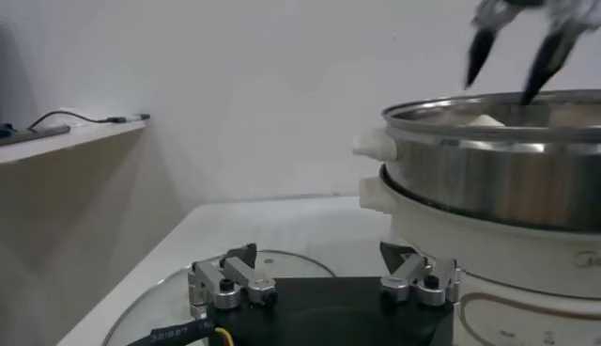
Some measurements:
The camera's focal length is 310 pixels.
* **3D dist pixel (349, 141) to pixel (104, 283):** 0.755 m.
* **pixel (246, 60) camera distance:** 0.643 m.
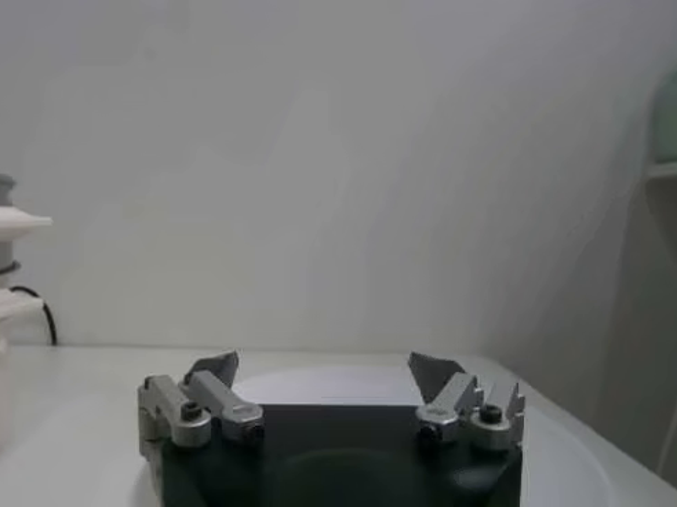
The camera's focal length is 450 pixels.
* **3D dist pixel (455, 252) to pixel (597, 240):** 0.228 m.
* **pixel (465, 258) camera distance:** 0.700 m.
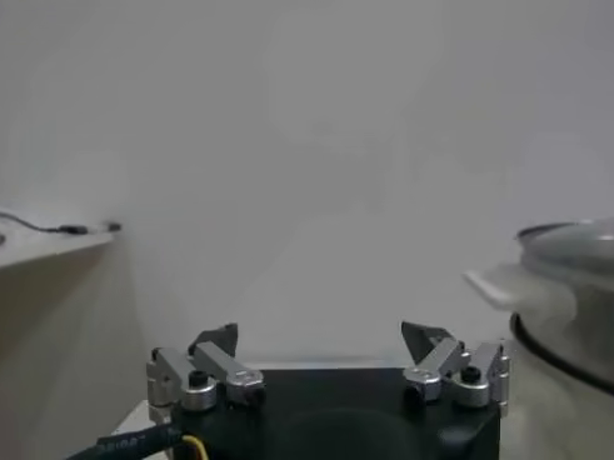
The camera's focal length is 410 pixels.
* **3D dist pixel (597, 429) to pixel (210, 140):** 0.545 m.
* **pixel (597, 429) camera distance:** 0.231 m.
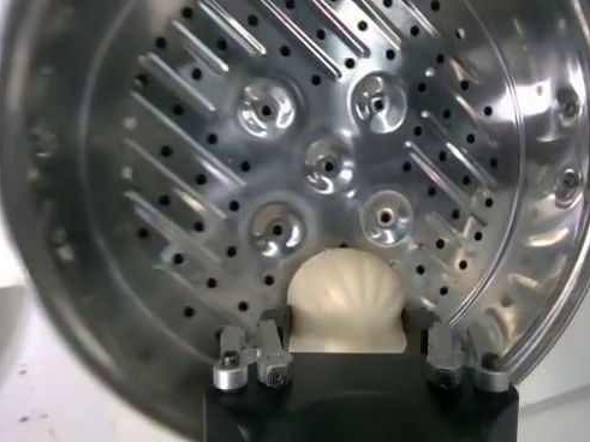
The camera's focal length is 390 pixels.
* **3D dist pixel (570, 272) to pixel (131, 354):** 0.228 m.
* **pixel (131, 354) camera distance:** 0.186 m.
